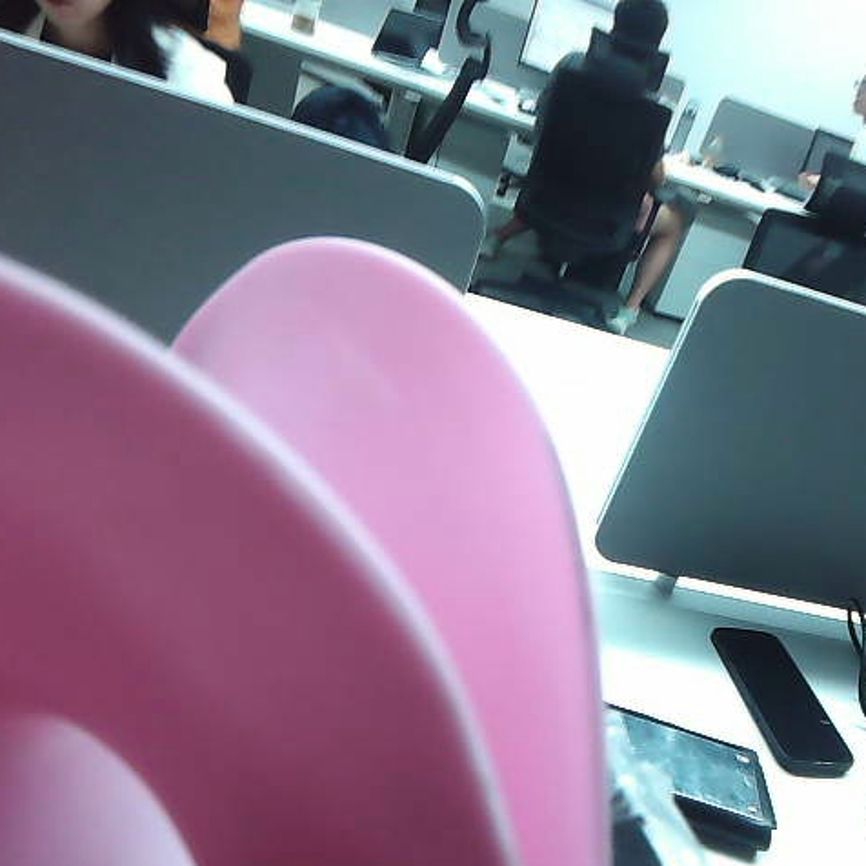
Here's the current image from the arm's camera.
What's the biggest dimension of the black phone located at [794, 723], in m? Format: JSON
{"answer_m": 0.165}
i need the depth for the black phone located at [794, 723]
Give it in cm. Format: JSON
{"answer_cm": 75.1}
